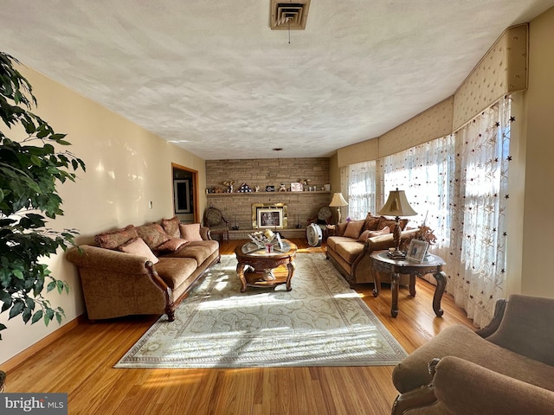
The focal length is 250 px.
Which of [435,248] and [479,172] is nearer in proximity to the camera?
[479,172]

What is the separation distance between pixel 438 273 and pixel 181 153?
5277 millimetres

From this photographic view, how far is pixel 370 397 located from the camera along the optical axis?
5.30ft

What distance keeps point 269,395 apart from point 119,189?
3.06 meters

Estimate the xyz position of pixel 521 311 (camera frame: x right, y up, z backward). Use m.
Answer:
(1.35, -0.58, -1.36)

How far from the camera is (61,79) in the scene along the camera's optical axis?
2.34 metres

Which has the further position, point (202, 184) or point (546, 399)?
point (202, 184)

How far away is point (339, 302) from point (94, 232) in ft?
9.84

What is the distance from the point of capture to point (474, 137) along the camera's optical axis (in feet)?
8.41

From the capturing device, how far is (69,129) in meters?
2.52

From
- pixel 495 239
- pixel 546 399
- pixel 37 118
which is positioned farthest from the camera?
pixel 495 239

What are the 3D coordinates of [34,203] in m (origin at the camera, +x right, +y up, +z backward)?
(-1.00, 0.02, -1.01)

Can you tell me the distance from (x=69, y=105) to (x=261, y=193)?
5147 millimetres

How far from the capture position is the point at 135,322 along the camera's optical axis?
265cm

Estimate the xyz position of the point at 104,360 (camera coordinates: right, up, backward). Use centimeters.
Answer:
(-142, -126, -203)

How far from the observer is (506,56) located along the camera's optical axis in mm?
1813

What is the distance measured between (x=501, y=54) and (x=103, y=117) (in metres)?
4.01

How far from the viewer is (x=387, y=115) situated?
3568 millimetres

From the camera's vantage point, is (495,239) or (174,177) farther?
(174,177)

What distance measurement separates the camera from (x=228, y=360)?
1.99m

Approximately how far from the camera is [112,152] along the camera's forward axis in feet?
10.5

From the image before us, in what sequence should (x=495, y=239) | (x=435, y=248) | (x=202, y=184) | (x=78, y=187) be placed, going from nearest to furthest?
1. (x=495, y=239)
2. (x=78, y=187)
3. (x=435, y=248)
4. (x=202, y=184)

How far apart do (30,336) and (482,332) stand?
3.42 meters
